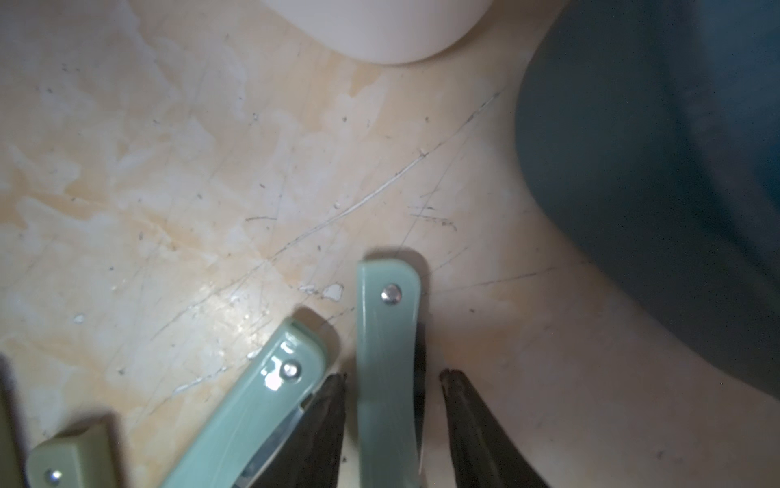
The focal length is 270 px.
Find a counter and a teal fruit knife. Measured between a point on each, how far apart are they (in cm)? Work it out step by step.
Counter: pixel (168, 210), depth ≈ 9.6 cm
Teal fruit knife: pixel (386, 321), depth ≈ 9.2 cm
Offset in the image plane ≈ 8.5 cm
Depth offset = 9.6 − 9.2 = 0.4 cm
Total distance = √(offset in the image plane² + depth offset²) = √(8.5² + 0.4²) = 8.5 cm
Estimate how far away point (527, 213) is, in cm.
10.2
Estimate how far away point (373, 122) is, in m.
0.098
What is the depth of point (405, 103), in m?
0.099
